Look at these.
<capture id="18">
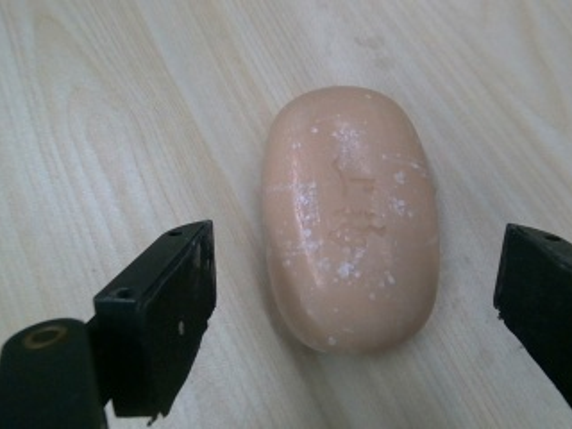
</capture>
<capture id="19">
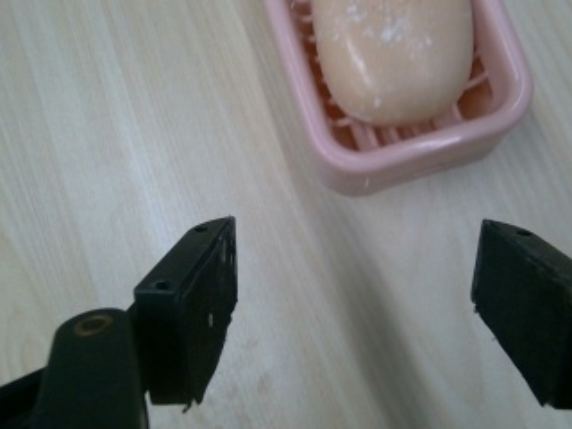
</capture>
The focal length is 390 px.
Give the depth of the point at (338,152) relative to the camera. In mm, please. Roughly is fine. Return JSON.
{"value_mm": 137}
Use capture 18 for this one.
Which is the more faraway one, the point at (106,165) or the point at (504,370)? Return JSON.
{"value": "point at (106,165)"}
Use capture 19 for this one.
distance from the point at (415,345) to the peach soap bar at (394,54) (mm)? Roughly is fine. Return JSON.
{"value_mm": 113}
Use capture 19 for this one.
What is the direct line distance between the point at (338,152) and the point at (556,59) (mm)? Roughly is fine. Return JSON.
{"value_mm": 117}
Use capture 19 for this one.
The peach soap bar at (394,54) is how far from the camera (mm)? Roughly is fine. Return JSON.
{"value_mm": 130}
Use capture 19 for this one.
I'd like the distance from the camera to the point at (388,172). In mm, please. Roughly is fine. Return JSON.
{"value_mm": 141}
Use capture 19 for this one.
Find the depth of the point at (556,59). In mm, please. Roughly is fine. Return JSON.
{"value_mm": 165}
